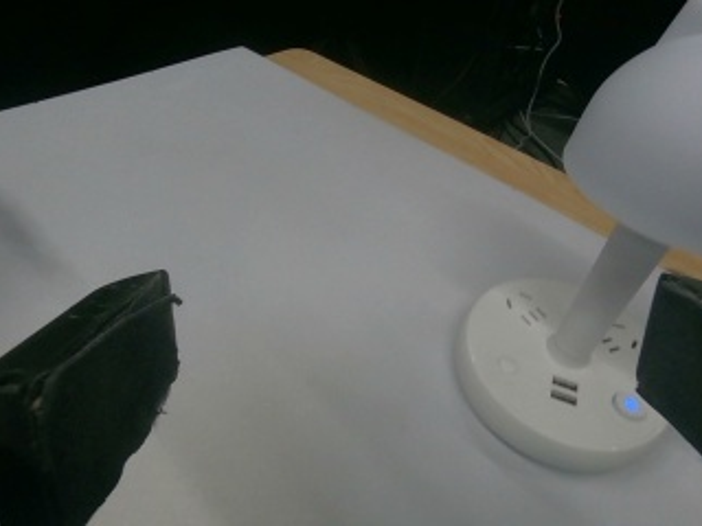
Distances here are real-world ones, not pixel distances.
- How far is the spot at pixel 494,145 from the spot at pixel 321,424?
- It comes to 38.0 centimeters.
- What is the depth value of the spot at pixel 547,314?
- Roughly 28.3 centimeters from the viewpoint.
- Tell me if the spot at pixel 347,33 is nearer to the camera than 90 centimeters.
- No.
